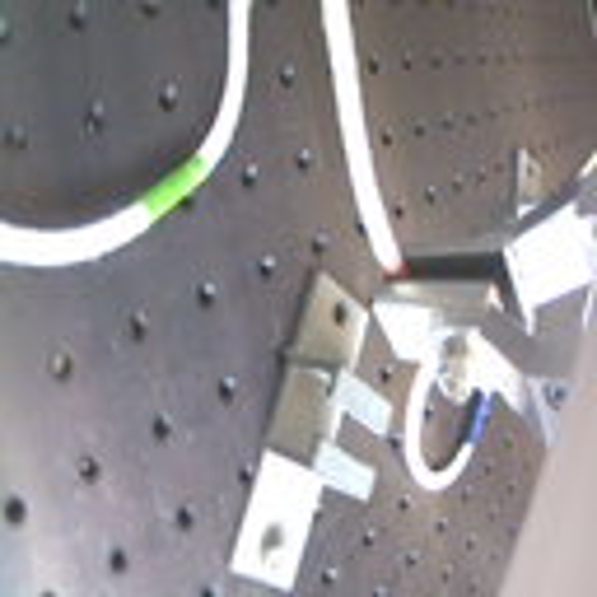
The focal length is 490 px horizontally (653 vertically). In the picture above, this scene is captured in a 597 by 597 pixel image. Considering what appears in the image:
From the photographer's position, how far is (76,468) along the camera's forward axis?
130mm

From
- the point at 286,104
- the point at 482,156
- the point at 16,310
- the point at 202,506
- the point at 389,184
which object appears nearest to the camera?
the point at 16,310

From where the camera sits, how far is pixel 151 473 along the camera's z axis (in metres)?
0.145

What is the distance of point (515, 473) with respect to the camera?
0.934 ft

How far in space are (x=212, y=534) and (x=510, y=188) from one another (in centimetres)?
23.1

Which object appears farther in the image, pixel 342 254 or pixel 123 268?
pixel 342 254

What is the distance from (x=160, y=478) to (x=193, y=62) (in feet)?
0.333

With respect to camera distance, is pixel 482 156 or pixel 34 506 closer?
pixel 34 506

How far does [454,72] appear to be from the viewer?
0.800 feet

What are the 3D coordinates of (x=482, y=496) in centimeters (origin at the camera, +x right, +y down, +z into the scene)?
(10.9, 8.6, 26.1)

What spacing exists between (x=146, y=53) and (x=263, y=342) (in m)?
0.083

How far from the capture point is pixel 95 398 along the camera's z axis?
0.441ft

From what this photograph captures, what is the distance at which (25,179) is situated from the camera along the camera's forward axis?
122 millimetres

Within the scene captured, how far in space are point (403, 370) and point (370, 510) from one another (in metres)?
0.049

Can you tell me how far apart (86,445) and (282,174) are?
9.7 centimetres

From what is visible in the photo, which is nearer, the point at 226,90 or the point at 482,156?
the point at 226,90

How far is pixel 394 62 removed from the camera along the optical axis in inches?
8.41

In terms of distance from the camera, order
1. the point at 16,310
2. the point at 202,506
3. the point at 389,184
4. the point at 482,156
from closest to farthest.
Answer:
the point at 16,310 → the point at 202,506 → the point at 389,184 → the point at 482,156

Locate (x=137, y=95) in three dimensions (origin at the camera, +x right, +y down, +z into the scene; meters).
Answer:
(-0.049, -0.047, 0.142)

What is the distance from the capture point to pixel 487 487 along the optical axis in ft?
0.865

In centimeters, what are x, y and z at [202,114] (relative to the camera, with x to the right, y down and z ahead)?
(-3.0, -4.5, 15.5)

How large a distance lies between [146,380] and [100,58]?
0.247ft

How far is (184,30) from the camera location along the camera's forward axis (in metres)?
0.151
